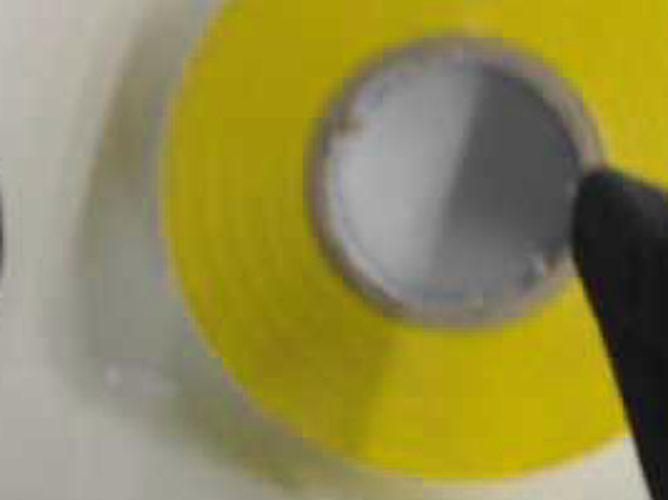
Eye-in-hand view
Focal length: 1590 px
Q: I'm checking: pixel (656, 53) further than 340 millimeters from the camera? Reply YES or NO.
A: NO
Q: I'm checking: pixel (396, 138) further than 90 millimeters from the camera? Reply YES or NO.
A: YES
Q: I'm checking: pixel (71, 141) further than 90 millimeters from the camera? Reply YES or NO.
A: YES
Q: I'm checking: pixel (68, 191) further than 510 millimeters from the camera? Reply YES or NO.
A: NO
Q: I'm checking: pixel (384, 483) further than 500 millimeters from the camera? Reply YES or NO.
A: NO
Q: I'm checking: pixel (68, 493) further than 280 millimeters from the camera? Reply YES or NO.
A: NO
